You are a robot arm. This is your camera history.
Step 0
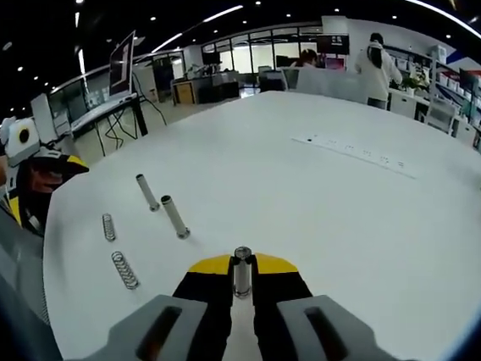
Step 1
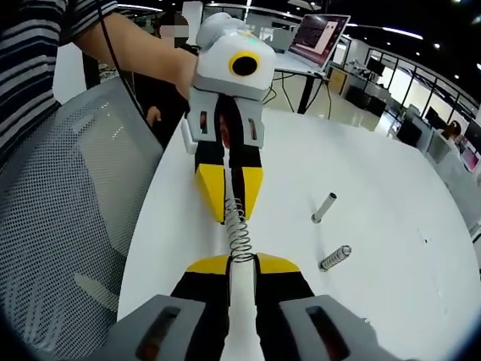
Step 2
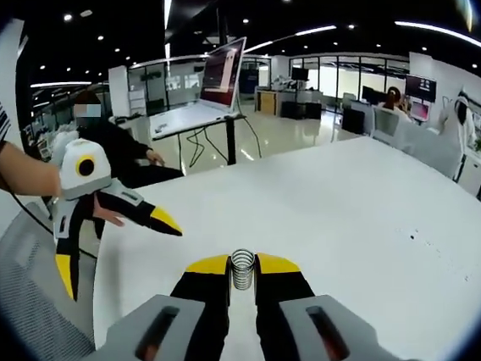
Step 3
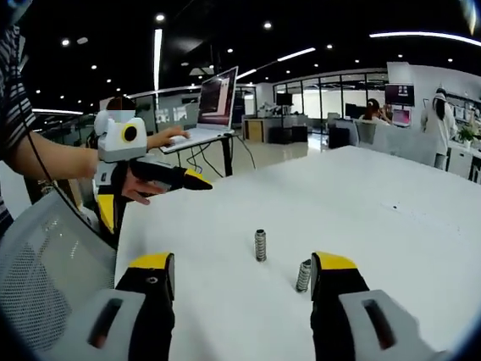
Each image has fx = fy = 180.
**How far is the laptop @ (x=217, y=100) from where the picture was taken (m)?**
The estimated depth of the laptop @ (x=217, y=100) from the camera is 0.699 m.

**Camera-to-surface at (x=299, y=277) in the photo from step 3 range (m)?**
The image puts the surface at (x=299, y=277) in the photo from step 3 at a depth of 0.190 m.

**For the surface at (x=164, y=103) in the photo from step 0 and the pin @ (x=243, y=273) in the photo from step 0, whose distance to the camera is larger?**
Comparing the pin @ (x=243, y=273) in the photo from step 0 and the surface at (x=164, y=103) in the photo from step 0, the more distant object is the surface at (x=164, y=103) in the photo from step 0.

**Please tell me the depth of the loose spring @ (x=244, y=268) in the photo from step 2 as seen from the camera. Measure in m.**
Looking through the camera, the loose spring @ (x=244, y=268) in the photo from step 2 is about 0.114 m away.

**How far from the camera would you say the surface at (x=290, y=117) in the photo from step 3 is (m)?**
Relative to the camera, the surface at (x=290, y=117) in the photo from step 3 sits at a depth of 4.978 m.

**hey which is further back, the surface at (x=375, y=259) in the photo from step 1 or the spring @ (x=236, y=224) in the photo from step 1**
Depth comparison of the surface at (x=375, y=259) in the photo from step 1 and the spring @ (x=236, y=224) in the photo from step 1: the farther is the surface at (x=375, y=259) in the photo from step 1.

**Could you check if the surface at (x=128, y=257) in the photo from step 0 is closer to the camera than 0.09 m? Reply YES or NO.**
NO.

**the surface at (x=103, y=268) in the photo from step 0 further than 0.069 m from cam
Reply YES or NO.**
YES.

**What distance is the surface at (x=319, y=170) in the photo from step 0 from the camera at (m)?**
The camera sees the surface at (x=319, y=170) in the photo from step 0 at a depth of 0.283 m.

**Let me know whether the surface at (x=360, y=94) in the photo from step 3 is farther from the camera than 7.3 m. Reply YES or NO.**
NO.

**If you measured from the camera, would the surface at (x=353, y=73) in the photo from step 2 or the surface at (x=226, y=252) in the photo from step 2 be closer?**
Measured from the camera, the closer of the surface at (x=353, y=73) in the photo from step 2 and the surface at (x=226, y=252) in the photo from step 2 is the surface at (x=226, y=252) in the photo from step 2.

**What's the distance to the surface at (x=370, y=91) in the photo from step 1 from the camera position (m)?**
The distance from the camera to the surface at (x=370, y=91) in the photo from step 1 comes out to 3.423 m.

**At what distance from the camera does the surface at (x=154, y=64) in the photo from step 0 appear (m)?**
The depth at the surface at (x=154, y=64) in the photo from step 0 is 4.396 m.

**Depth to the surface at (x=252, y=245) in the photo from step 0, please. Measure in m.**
The camera is separated from the surface at (x=252, y=245) in the photo from step 0 by 0.185 m.

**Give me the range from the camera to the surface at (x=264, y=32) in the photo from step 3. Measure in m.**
Relative to the camera, the surface at (x=264, y=32) in the photo from step 3 sits at a depth of 2.991 m.

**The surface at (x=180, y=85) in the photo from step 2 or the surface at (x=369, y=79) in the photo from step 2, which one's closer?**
Between the surface at (x=180, y=85) in the photo from step 2 and the surface at (x=369, y=79) in the photo from step 2, the nearer to the camera turns out to be the surface at (x=369, y=79) in the photo from step 2.

